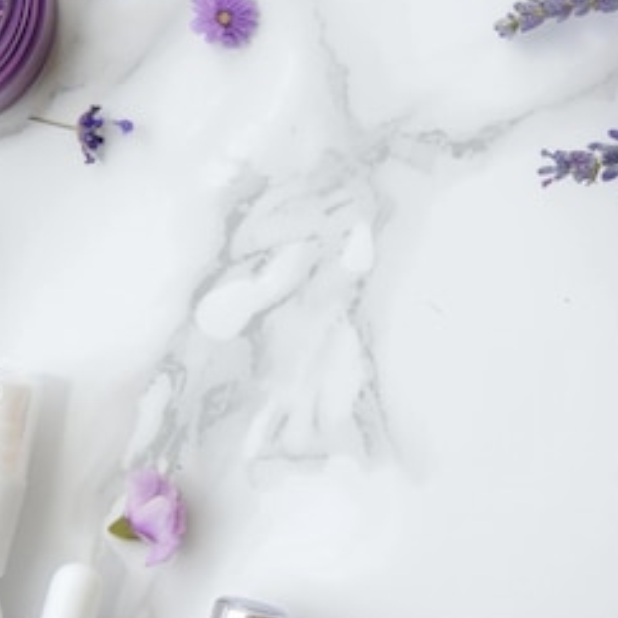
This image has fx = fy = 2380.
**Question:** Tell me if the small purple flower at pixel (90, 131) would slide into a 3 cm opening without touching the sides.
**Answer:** Yes.

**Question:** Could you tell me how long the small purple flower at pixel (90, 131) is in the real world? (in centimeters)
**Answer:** 2.6 cm.

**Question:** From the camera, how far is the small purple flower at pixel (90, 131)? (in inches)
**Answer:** 23.5 in.

